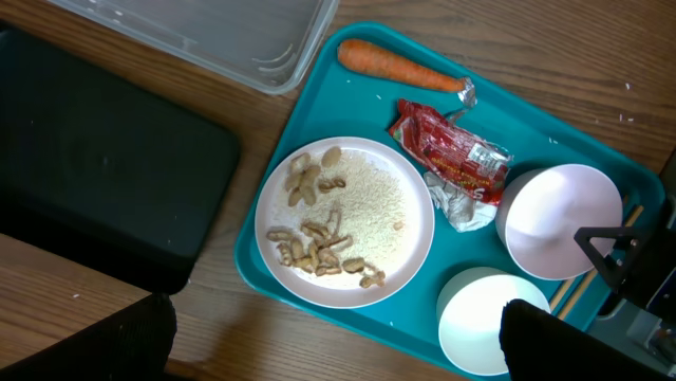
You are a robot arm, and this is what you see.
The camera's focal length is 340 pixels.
Of the small white bowl at pixel (475, 296) and the teal tray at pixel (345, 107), the fingers are closer to the teal tray.
For the TCP to aim directly at the carrot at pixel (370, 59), the required in-plane correction is 2.9 cm right and 4.2 cm up.
Relative to the camera, the carrot sits at a depth of 31.8 cm.
